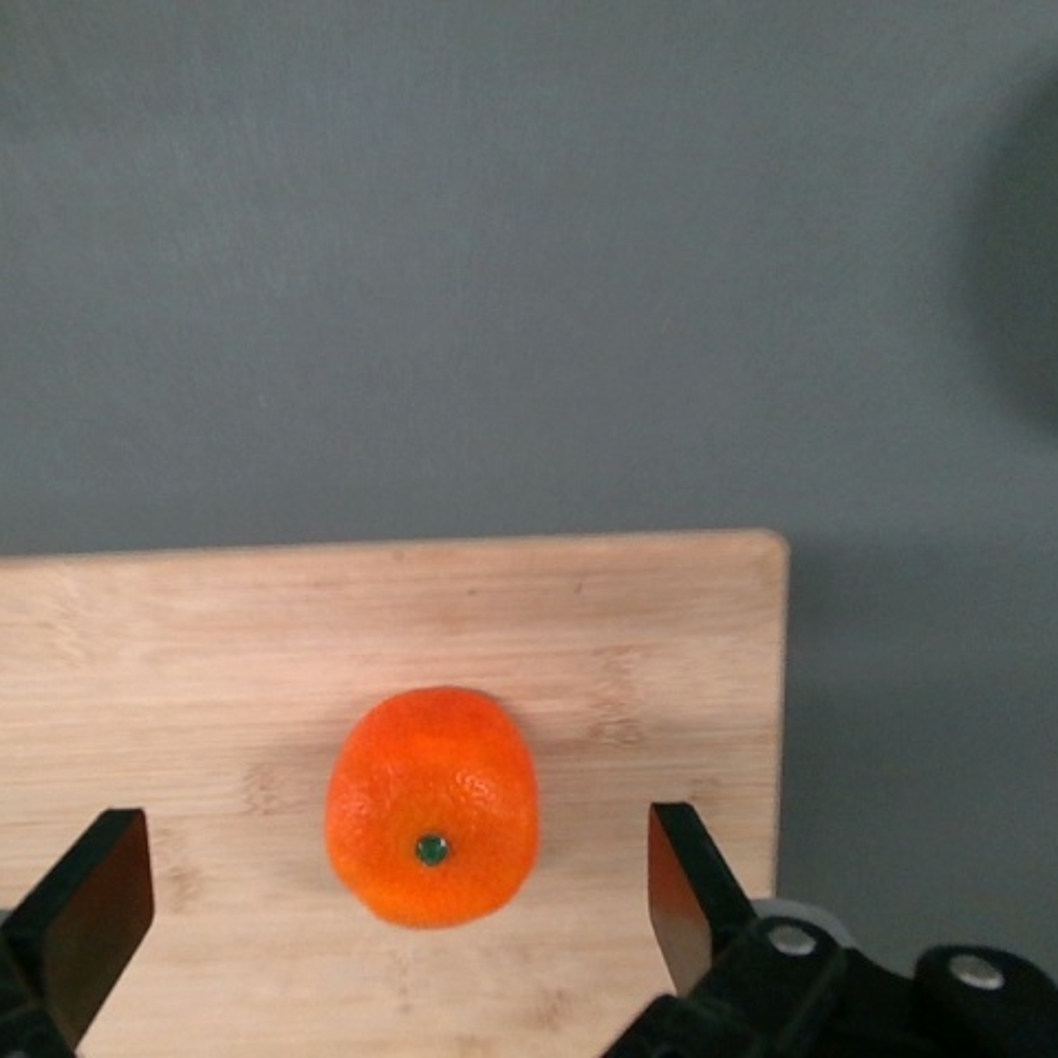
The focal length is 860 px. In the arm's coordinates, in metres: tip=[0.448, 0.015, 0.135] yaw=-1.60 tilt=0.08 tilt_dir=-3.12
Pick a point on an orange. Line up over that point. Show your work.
Orange: pixel (433, 792)
Where the gripper would land: (424, 659)
Offset right in the picture ≈ 0.004 m
Offset up in the picture ≈ -0.025 m
Picture right, in the arm's axes = (cos(yaw), sin(yaw)) = (cos(-1.60), sin(-1.60)) = (-0.029, -1.000)
Picture up, in the arm's axes = (-sin(yaw), cos(yaw)) = (1.000, -0.029)
Move = offset right × picture right + offset up × picture up = 0.004 × (-0.029, -1.000) + (-0.025) × (1.000, -0.029) = (-0.025, -0.003) m
New position = tip + move = (0.448, 0.015) + (-0.025, -0.003) = (0.423, 0.012) m
Length of the move = √((-0.025)² + (-0.003)²) = 0.025 m
Lined up before the move (within 0.02 m)? 0.025 ≥ 0.02, so no
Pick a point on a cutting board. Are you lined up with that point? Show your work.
Cutting board: pixel (5, 699)
Where the gripper would land: (424, 659)
Offset right in the picture ≈ -0.143 m
Offset up in the picture ≈ -0.011 m
Picture right, in the arm's axes = (cos(yaw), sin(yaw)) = (cos(-1.60), sin(-1.60)) = (-0.029, -1.000)
Picture up, in the arm's axes = (-sin(yaw), cos(yaw)) = (1.000, -0.029)
Move = offset right × picture right + offset up × picture up = -0.143 × (-0.029, -1.000) + (-0.011) × (1.000, -0.029) = (-0.007, 0.143) m
New position = tip + move = (0.448, 0.015) + (-0.007, 0.143) = (0.441, 0.158) m
Length of the move = √((-0.007)² + 0.143²) = 0.143 m
Lined up (within 0.02 m)? 0.143 ≥ 0.02, so no
